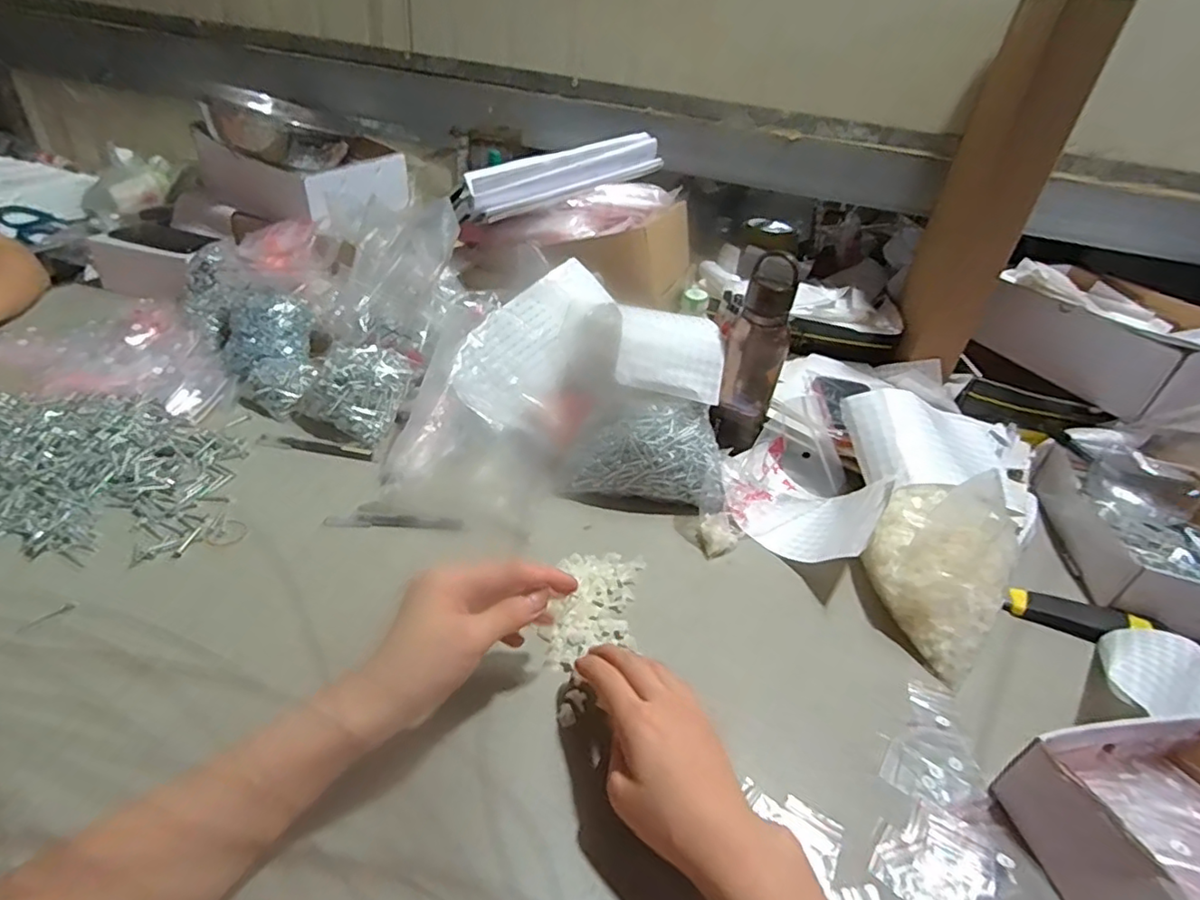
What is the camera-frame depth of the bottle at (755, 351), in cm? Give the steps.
Edge pixels: (776, 250), (734, 454)
True size parallel to the image plane ≈ 23.0 cm
Size in pixels = √((776 − 734)² + (454 − 250)²) = 208 px
Focal length ≈ 590 px
Distance from the camera = focal length × true size ÷ size in pixels = 590 × 23.0 ÷ 208 = 65.2 cm
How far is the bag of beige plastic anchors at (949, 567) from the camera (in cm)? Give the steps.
Edge pixels: (947, 486), (949, 688)
True size parallel to the image plane ≈ 18.4 cm
Size in pixels = √((949 − 947)² + (688 − 486)²) = 202 px
Distance from the camera = focal length × true size ÷ size in pixels = 590 × 18.4 ÷ 202 = 53.7 cm
